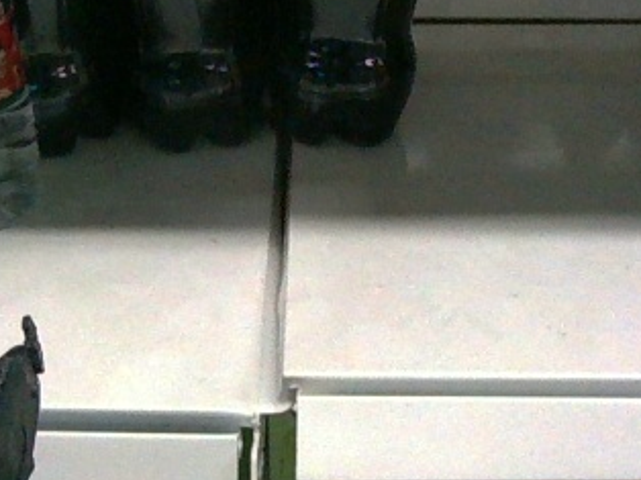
Q1. Range to the spot at pixel (309,333)? [centimeters]
A1. approx. 30.8 centimetres

Q2. Give me the direct distance from the spot at pixel (160,99) to the spot at pixel (215,309). [centimeters]
A2. approx. 14.1 centimetres

Q3. What's the depth to the spot at pixel (215,309)? [centimeters]
A3. approx. 33.8 centimetres

Q4. Estimate how far from the lens the spot at pixel (223,444) is. [centimeters]
A4. approx. 28.9 centimetres

Q5. Looking at this photo, what's the depth of the spot at pixel (35,219)? [centimeters]
A5. approx. 38.6 centimetres

Q6. For my depth test, please say which of the spot at pixel (194,368) and the spot at pixel (160,99) is the farther object.
A6. the spot at pixel (160,99)

